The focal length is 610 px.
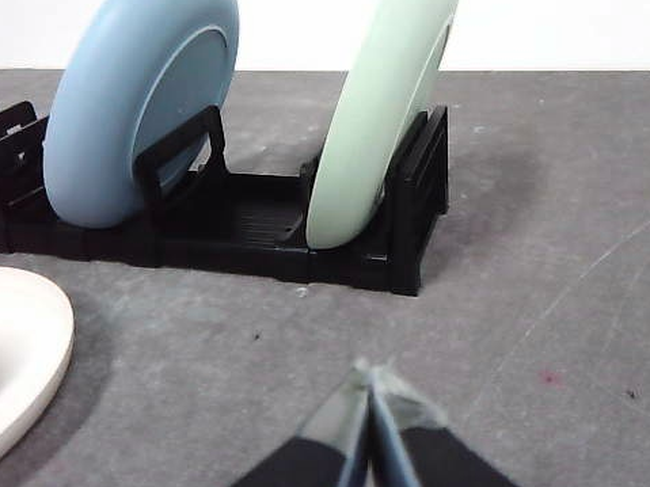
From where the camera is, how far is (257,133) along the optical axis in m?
0.627

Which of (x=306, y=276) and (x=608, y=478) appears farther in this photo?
(x=306, y=276)

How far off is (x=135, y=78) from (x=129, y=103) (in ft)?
0.049

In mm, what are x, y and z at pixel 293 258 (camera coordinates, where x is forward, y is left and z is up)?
(383, 19, -9)

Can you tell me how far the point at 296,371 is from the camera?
0.319 m

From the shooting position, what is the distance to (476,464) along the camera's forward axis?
0.087 meters

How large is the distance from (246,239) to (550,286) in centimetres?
20.7

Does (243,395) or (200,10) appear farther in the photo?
(200,10)

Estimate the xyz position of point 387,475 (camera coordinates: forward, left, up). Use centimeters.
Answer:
(10.1, -1.0, -3.9)

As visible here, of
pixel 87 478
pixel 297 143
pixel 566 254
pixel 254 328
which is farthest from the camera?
pixel 297 143

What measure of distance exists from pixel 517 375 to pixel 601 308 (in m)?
0.075

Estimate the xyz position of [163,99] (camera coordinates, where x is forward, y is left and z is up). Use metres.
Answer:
(0.386, 0.098, 0.088)

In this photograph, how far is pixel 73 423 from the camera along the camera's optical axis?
0.306 meters

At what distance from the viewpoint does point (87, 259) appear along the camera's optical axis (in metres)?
0.441

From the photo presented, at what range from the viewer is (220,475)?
268 millimetres

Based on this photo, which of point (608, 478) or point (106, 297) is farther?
point (106, 297)

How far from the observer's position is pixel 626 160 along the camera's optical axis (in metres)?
0.485

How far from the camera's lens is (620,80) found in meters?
0.649

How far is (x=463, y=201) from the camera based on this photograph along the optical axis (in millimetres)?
457

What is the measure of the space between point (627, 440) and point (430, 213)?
19.9 cm

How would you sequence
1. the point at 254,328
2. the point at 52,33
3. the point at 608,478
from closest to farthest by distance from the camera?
the point at 608,478 < the point at 254,328 < the point at 52,33

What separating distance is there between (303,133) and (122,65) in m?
0.292

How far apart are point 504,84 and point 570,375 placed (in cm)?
46.2
